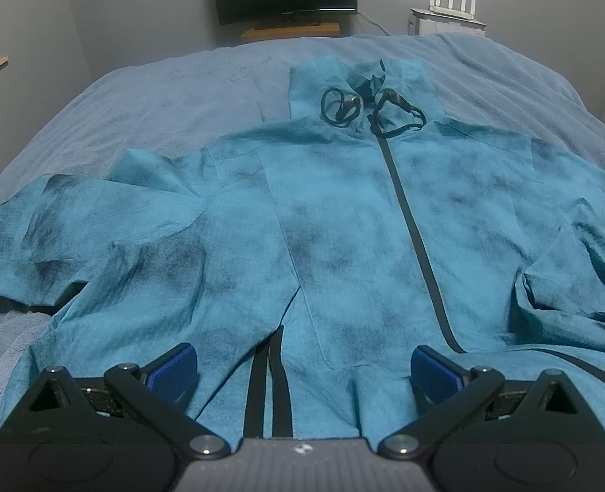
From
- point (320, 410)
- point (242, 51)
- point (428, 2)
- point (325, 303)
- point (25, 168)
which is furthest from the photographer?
point (428, 2)

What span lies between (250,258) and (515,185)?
1.421 feet

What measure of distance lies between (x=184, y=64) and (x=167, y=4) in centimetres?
141.0

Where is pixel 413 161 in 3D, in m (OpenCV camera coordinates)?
(0.174, -0.134, 0.489)

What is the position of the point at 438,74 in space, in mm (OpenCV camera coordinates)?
(373, -477, 769)

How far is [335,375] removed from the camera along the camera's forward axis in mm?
259

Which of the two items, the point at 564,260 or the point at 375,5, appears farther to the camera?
the point at 375,5

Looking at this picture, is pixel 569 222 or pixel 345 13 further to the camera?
pixel 345 13

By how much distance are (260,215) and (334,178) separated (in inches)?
5.16

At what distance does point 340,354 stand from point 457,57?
104.5 centimetres

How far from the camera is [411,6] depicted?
1.782 m

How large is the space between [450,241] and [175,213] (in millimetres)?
335

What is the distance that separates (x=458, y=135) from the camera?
53.0cm

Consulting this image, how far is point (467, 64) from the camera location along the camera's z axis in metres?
0.827

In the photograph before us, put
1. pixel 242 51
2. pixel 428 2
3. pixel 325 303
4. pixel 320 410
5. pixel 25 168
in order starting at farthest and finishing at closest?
1. pixel 428 2
2. pixel 242 51
3. pixel 25 168
4. pixel 325 303
5. pixel 320 410

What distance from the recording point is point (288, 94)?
0.647m

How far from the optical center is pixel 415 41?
99.2 cm

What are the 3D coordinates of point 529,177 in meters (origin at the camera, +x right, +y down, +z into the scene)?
(0.389, -0.124, 0.461)

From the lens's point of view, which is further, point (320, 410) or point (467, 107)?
point (467, 107)

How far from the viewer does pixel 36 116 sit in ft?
4.809

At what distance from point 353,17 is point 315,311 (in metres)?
2.340

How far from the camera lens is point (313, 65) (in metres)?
0.606

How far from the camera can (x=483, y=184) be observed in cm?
45.7
